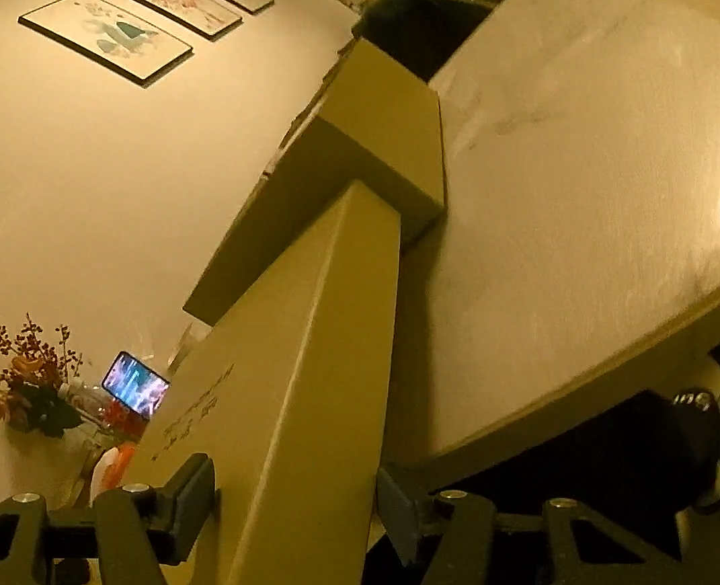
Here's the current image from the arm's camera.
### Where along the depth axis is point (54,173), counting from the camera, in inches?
51.2in.

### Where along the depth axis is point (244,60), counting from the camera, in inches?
93.4in.

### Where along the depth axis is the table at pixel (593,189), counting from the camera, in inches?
9.0in.

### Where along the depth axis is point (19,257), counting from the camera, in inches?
43.1in.

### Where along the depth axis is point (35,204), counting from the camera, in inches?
47.5in.

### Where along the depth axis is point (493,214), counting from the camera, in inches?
12.0in.

